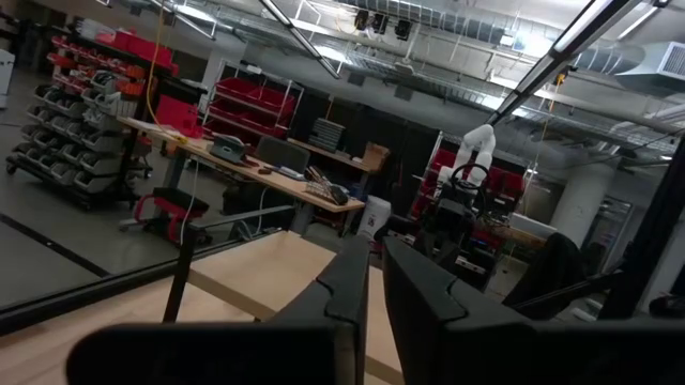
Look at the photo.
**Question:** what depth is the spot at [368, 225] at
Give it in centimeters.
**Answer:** 464.5 centimeters

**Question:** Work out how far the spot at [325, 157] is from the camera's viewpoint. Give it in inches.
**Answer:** 203.7 inches

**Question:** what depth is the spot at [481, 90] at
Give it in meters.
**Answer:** 4.803 meters

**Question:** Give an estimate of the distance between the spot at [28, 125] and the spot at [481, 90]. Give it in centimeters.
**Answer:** 516.7 centimeters

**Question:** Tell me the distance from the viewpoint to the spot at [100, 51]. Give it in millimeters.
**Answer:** 2771 millimeters

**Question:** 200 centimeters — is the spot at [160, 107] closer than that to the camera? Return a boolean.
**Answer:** false

